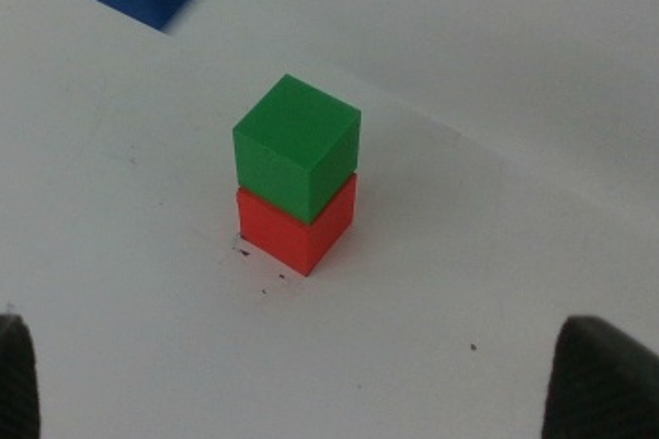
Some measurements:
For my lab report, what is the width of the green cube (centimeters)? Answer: Best guess: 6.6 centimeters.
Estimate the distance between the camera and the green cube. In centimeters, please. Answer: 42.9 centimeters or so.
